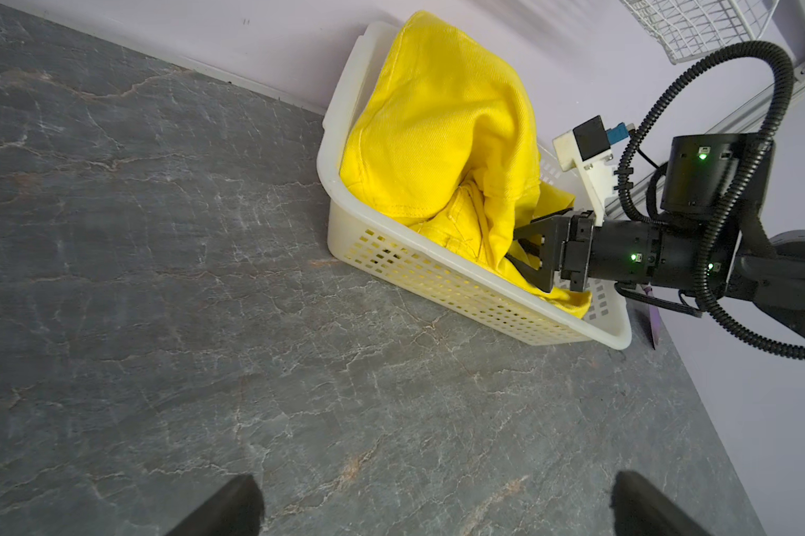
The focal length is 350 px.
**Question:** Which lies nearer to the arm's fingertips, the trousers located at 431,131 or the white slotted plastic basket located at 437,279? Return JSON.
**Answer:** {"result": "white slotted plastic basket"}

